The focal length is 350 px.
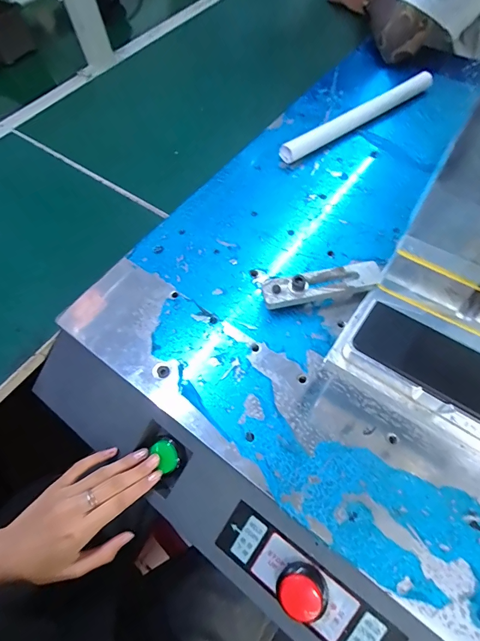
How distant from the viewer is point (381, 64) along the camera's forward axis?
0.634 metres

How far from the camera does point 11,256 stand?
0.811 metres

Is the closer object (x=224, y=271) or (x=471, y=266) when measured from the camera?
(x=471, y=266)

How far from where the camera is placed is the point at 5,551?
327mm

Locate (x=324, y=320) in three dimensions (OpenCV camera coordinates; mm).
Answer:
(95, 0, 398)

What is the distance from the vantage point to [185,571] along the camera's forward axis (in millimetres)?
494

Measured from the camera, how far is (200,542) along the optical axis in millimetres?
352

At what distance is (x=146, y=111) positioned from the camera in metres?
0.794

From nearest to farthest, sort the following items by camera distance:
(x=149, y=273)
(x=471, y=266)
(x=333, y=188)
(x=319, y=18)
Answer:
(x=471, y=266) → (x=149, y=273) → (x=333, y=188) → (x=319, y=18)

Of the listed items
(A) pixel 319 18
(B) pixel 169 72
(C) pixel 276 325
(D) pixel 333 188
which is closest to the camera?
(C) pixel 276 325

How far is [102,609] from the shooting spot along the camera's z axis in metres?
0.366

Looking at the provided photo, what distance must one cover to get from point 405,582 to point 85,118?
91.0cm

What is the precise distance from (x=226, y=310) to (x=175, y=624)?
386 millimetres

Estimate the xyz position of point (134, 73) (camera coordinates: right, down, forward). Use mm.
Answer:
(-230, -538, 771)

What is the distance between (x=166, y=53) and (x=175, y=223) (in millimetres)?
568

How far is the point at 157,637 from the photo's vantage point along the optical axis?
0.420 meters

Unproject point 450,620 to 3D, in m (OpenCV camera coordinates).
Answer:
(0.160, 0.228, 0.269)

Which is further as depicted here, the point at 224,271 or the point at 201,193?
the point at 201,193

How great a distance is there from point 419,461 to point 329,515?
0.318 feet

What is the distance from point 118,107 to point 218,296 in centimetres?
59.2

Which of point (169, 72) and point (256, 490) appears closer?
point (256, 490)

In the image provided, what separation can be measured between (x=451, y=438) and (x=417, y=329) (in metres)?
0.107

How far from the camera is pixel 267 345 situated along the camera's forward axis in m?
0.387
